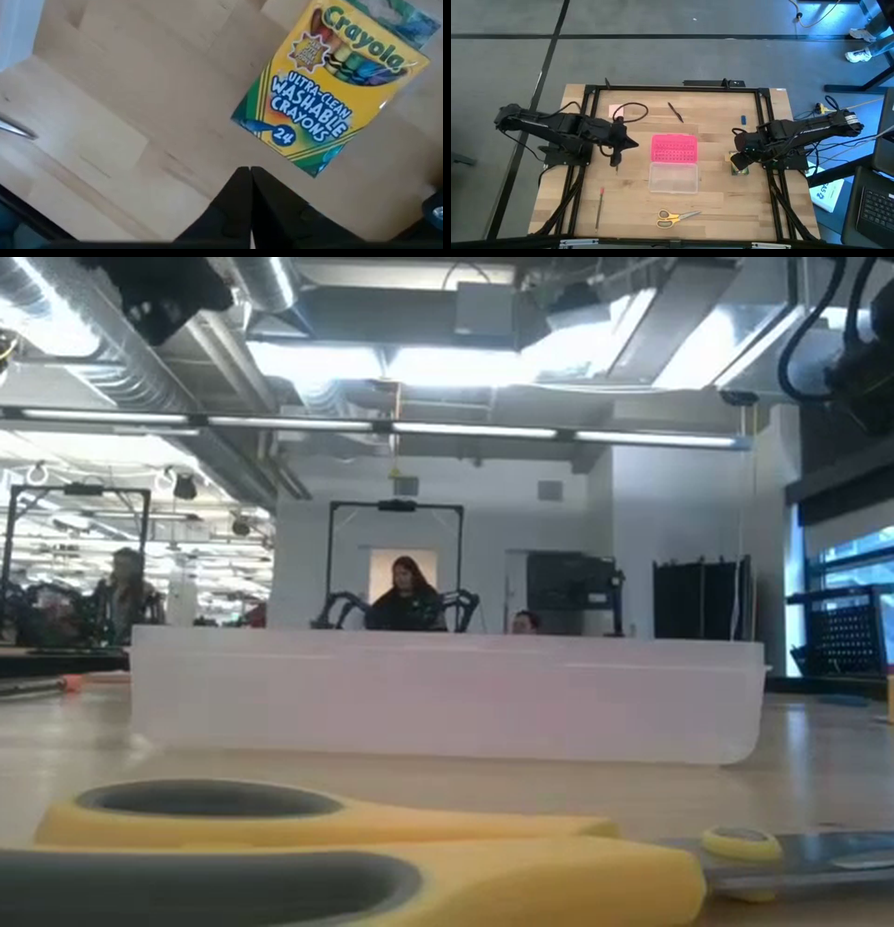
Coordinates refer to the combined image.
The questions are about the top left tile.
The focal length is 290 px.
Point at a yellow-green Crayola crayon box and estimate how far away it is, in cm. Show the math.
Pixel: (335, 71)
Edges: (286, 37), (384, 105)
Span in pixels = √((384 - 286)² + (105 - 37)²) = 119 px
Physical span ≈ 6.8 cm
Distance = focal length · physical span / span in pixels = 290 · 6.8 / 119 = 16.6 cm
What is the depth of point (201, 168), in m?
0.262
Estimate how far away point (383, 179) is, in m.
0.219
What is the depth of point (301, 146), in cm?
18.8
